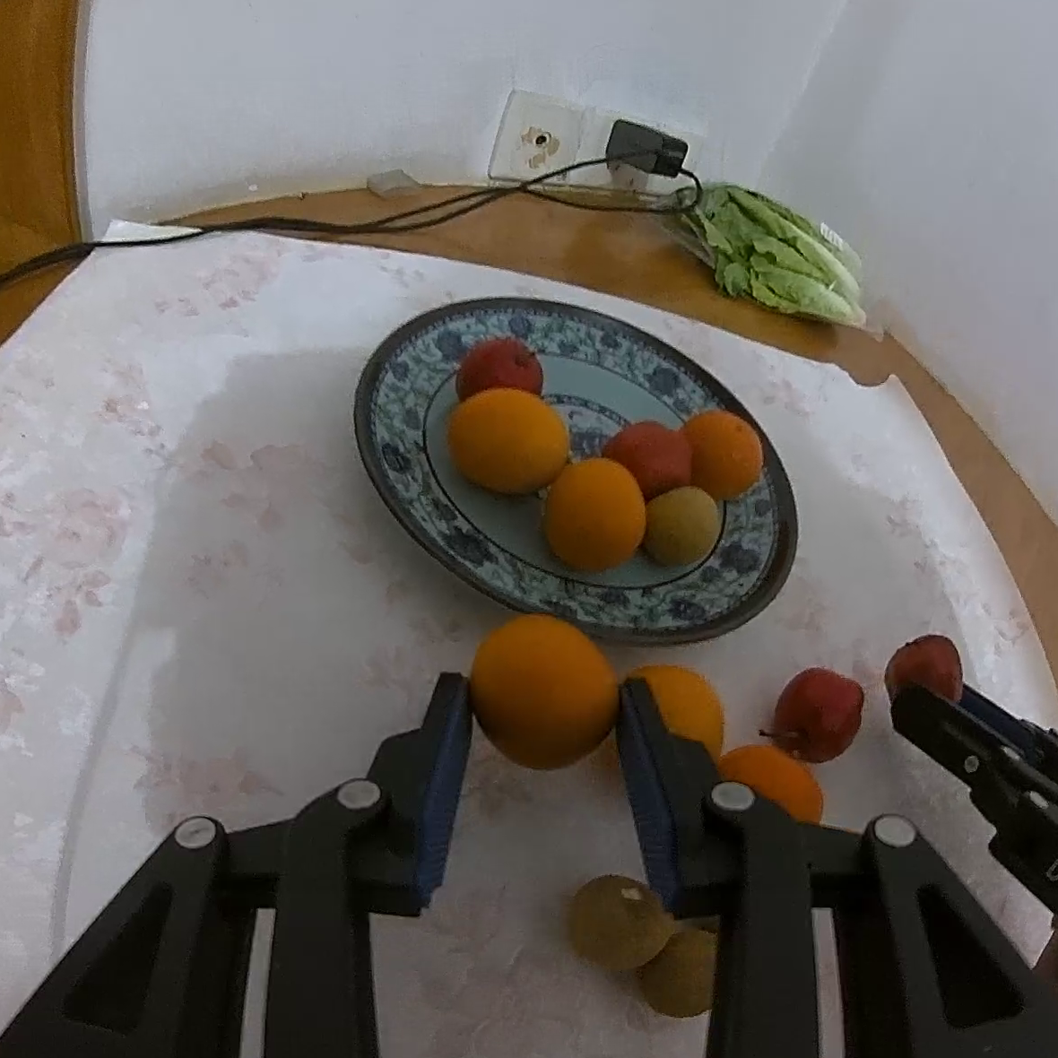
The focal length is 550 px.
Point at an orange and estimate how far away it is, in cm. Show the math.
Position in the image: (543, 688)
Endpoints: (492, 631), (591, 750)
Size in the image = √((591 − 492)² + (750 − 631)²) = 155 px
Actual size ≈ 3.3 cm
Distance from the camera = focal length × actual size / size in the image = 550 × 3.3 / 155 = 11.7 cm
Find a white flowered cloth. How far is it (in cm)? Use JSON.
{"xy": [140, 594], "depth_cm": 12.9}
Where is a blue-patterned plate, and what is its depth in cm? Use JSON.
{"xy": [608, 376], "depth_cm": 24.7}
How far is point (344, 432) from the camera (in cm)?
18.7
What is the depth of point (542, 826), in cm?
13.1
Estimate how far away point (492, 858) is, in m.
0.122
